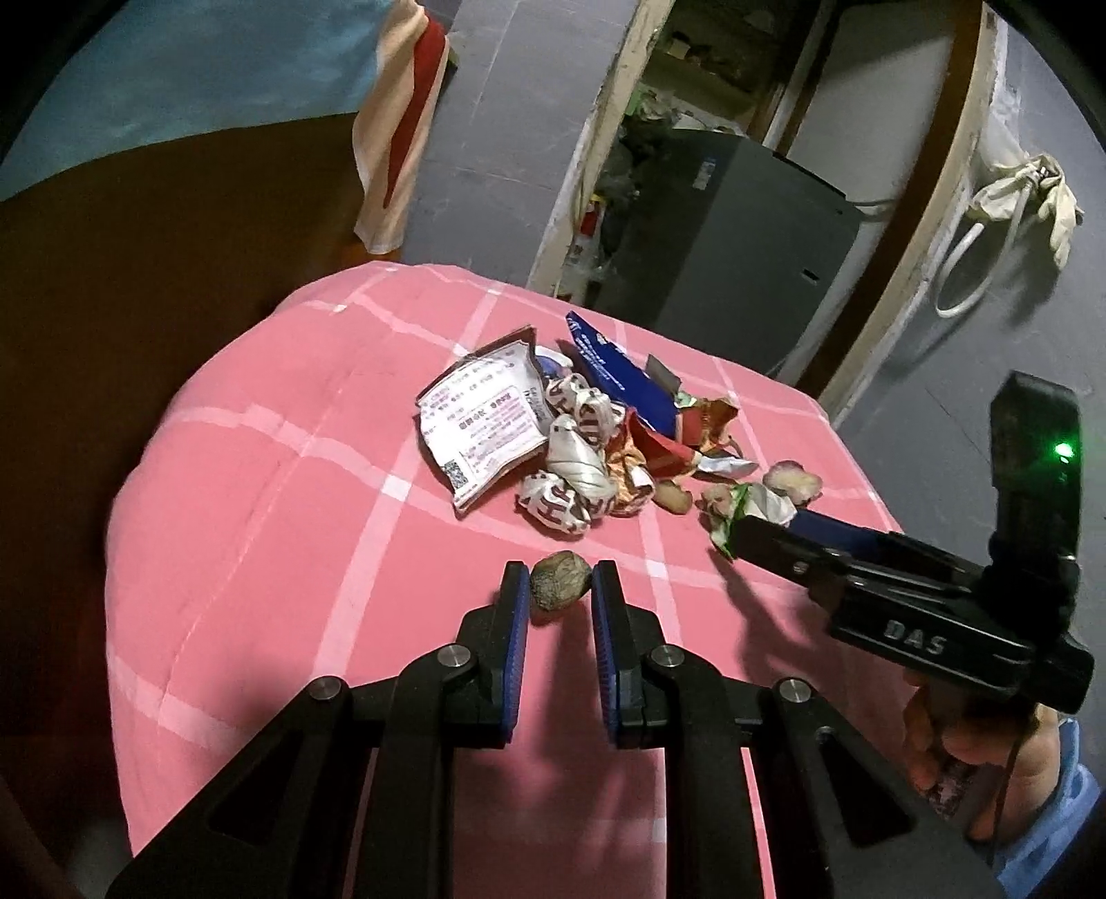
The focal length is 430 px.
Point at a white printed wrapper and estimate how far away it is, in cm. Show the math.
Location: (485, 416)
Opposite edges: (429, 449), (543, 396)
Size in the image = √((543 − 429)² + (449 − 396)²) = 126 px
True size ≈ 5.1 cm
Distance = focal length × true size / size in the image = 430 × 5.1 / 126 = 17.4 cm
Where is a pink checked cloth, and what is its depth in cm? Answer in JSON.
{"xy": [285, 538], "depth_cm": 11.2}
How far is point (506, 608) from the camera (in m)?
0.094
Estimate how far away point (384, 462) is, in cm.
14.9
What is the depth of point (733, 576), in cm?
17.8
